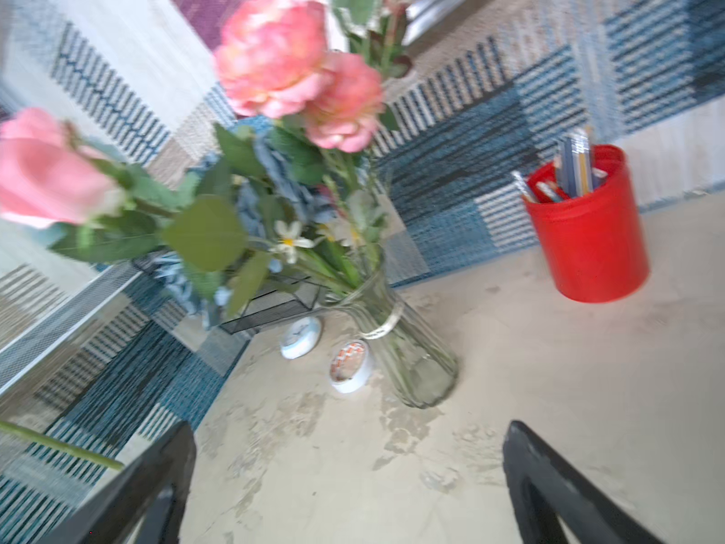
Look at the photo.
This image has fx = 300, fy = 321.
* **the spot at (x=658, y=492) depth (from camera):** 25.9 centimeters
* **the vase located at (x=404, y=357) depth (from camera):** 39.1 centimeters
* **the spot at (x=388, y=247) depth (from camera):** 66.9 centimeters
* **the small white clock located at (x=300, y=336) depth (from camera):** 71.9 centimeters
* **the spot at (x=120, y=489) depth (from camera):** 6.8 centimeters
